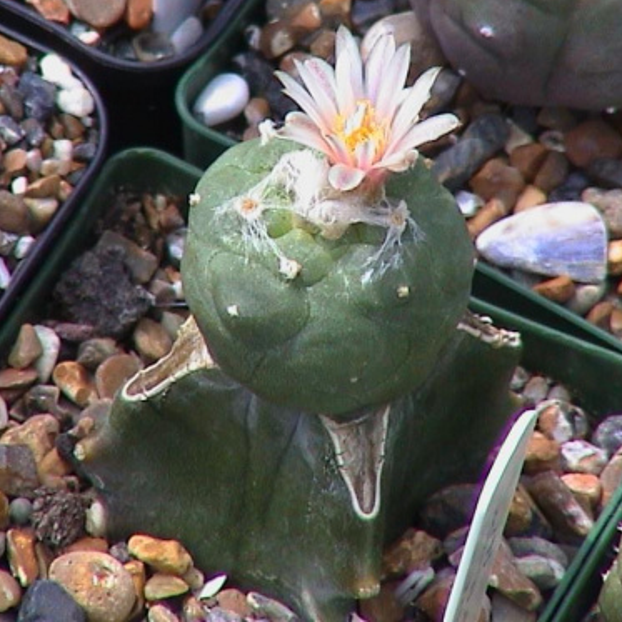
Check whether the width of the pale pink flower is under 0.6 inches.
=> Nope.
I want to know how far the white flower petal seen at (347, 70) is from the peyote cactus seen at (331, 250). Use inches. Round it. Just the number.
=> 1
Planning a pinch grasp: is the peyote cactus seen at (331, 250) narrower than the 1 inch finger gap?
=> Nope.
What is the distance between the camera and the small cactus in pot seen at (314, 349), in inches? Round it. Just the number.
=> 13
